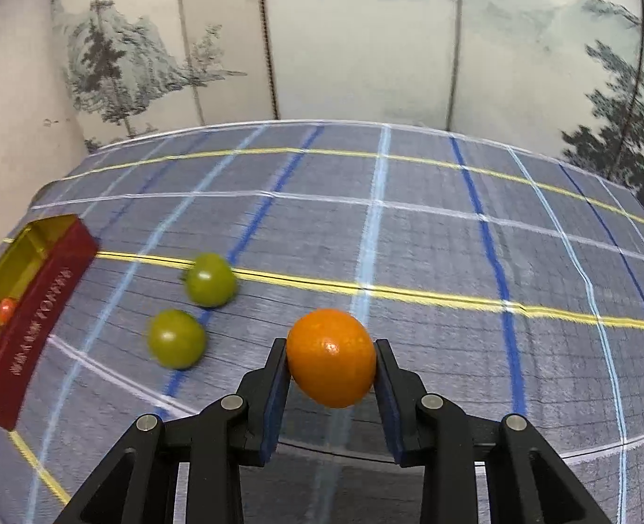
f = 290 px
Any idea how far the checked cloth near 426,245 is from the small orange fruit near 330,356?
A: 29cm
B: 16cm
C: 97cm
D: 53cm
B
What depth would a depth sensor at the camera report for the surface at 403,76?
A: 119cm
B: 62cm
B
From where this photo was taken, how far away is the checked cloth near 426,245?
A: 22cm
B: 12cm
A
